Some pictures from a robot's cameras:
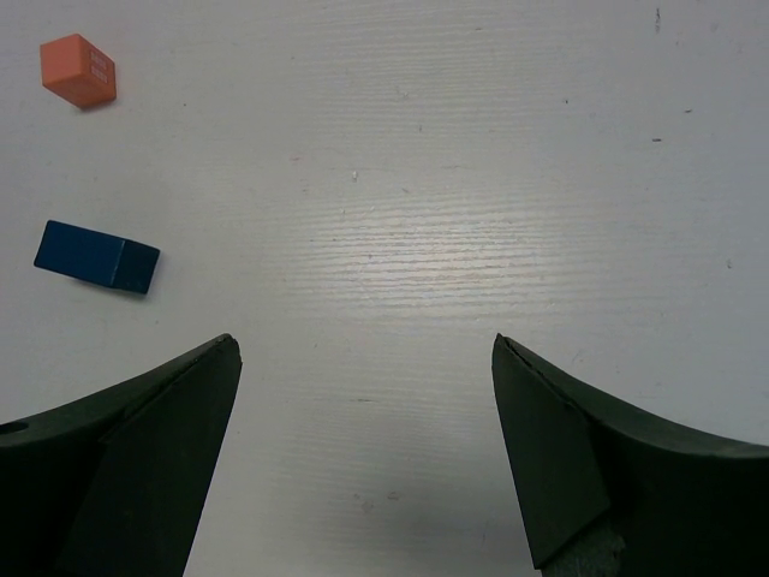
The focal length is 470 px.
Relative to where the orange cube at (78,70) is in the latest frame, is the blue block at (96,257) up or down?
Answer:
down
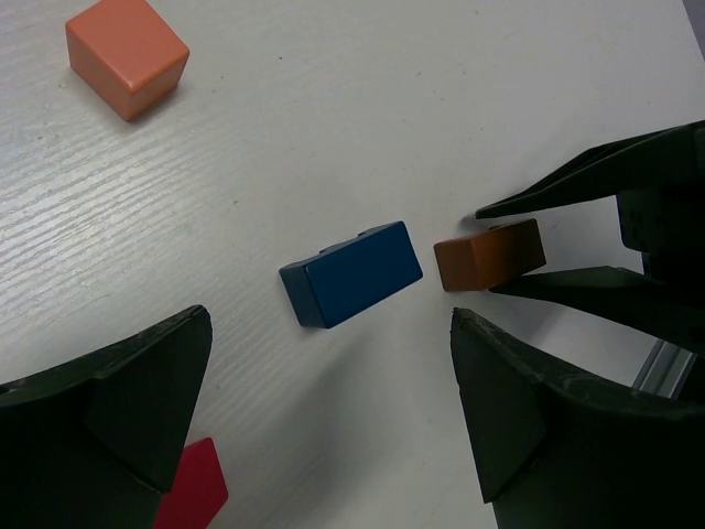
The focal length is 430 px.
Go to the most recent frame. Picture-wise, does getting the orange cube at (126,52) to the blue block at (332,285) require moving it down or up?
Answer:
down
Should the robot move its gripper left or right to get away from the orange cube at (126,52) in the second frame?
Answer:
right
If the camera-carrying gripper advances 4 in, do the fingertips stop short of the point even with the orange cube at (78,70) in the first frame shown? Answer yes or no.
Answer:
yes
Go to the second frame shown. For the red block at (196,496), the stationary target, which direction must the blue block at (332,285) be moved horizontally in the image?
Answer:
left
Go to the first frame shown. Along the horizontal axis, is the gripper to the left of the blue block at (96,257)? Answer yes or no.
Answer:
no
